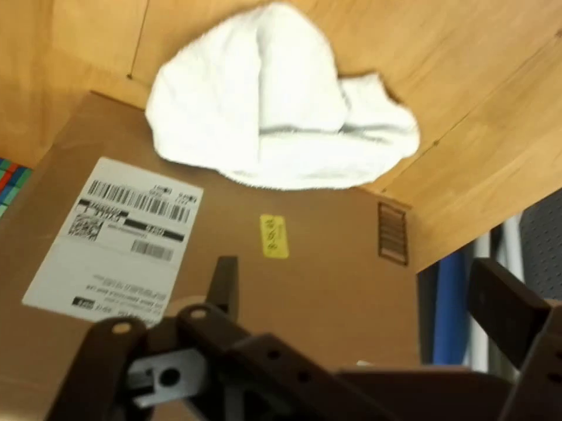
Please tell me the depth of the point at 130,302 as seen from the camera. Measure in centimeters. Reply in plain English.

Somewhere near 32.0 cm.

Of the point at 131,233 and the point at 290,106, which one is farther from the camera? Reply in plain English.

The point at 290,106 is further away.

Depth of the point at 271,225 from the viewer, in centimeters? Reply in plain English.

Maybe 42.9 cm.

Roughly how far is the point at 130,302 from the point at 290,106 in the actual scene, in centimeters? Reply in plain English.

About 22.8 cm, straight-line.

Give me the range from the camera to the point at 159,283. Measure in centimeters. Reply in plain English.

The camera is 33.7 cm from the point at 159,283.

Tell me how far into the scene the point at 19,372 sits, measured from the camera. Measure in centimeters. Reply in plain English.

That's 27.2 cm.

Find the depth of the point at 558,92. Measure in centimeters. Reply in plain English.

Around 39.2 cm.

